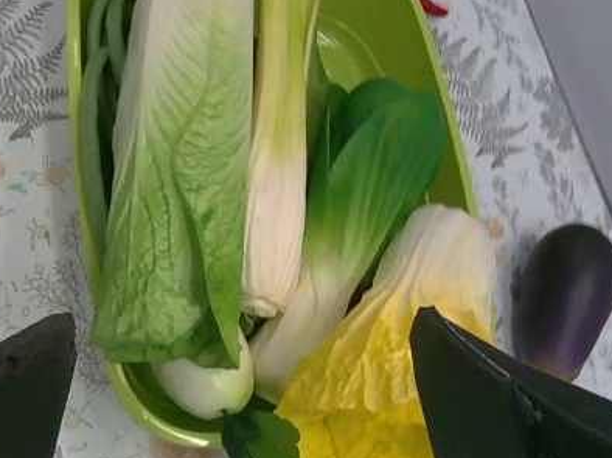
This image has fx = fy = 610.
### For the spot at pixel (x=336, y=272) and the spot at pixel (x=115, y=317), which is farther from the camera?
The spot at pixel (x=336, y=272)

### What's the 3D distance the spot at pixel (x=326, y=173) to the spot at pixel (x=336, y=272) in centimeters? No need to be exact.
6 cm

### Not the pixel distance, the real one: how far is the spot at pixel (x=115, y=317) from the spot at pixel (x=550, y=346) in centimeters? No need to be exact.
36 cm

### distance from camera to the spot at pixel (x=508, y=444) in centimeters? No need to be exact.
10 cm

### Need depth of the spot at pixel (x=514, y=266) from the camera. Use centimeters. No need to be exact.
57 cm

